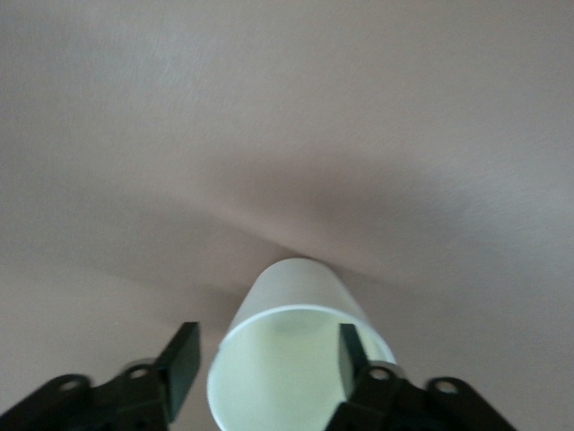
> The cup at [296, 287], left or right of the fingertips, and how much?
13 mm to the right, approximately.
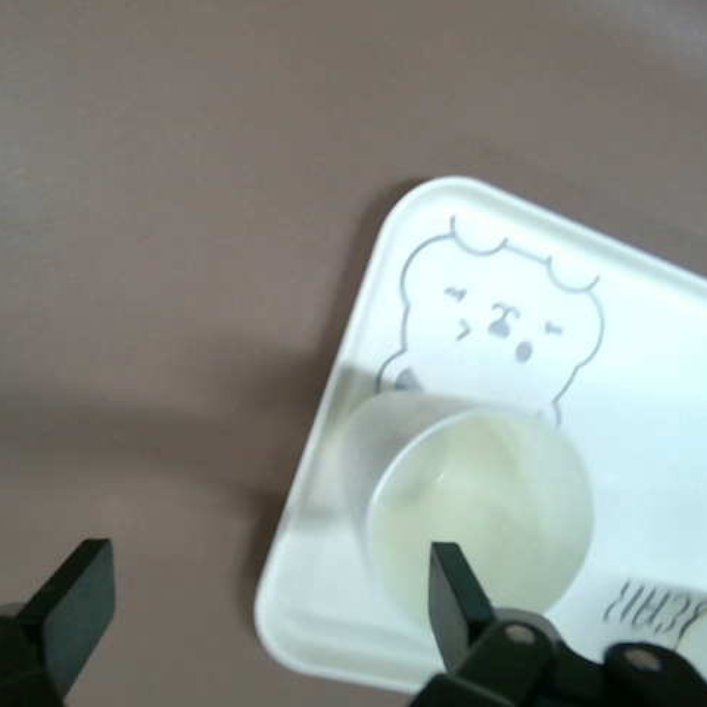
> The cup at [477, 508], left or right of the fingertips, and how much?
88 mm to the right, approximately.
